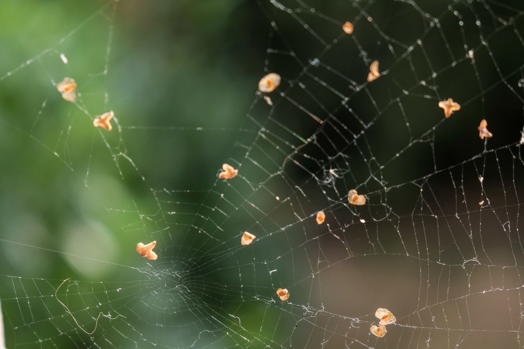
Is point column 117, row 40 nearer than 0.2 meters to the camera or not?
Yes.

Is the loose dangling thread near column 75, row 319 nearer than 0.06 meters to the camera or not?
No.

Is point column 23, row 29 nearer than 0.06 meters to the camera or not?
No.

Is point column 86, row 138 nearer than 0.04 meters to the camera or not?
No.

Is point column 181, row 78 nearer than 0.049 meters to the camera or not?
No.

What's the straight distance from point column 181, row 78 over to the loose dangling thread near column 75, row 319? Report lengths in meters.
They're about 0.053 meters apart.

